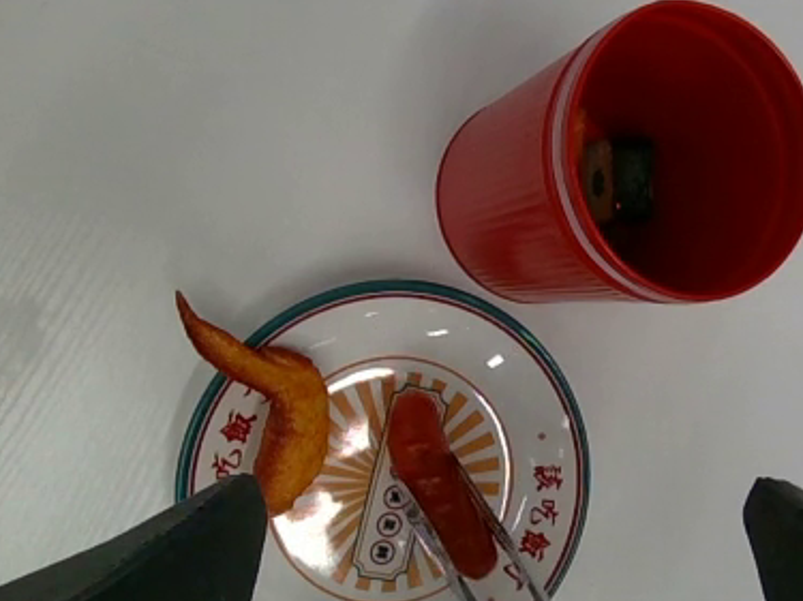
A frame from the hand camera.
Suppose I flip the picture like a mirror. Where does the reddish-brown sausage at [435, 482] land relative to the small black-and-white roll at [626, 174]: right or left?
[1] left
[2] right
2
Numbering them 1 and 2 from the right in this photo, which gets number 1, the reddish-brown sausage at [435, 482] or the small black-and-white roll at [626, 174]?
[1] the reddish-brown sausage
[2] the small black-and-white roll
2
To crop the small black-and-white roll at [626, 174] out of the photo while keeping the reddish-brown sausage at [435, 482], which edge should you trim from: top or bottom?
[1] bottom
[2] top
2
